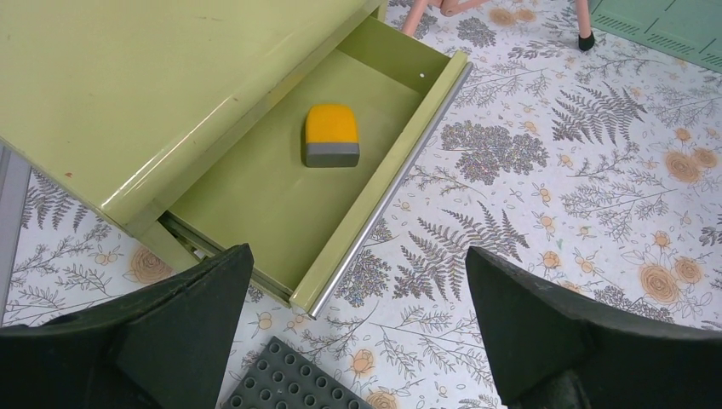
Comparing the open drawer seen at [256, 205] and the dark grey studded plate seen at [293, 391], the object at the greater distance from the gripper's fingertips is the dark grey studded plate.
The vertical direction in the picture that takes the small yellow block seen at [330, 135] to the open drawer seen at [256, 205] is down.
Horizontal side of the small yellow block seen at [330, 135] where the fingertips appear: right
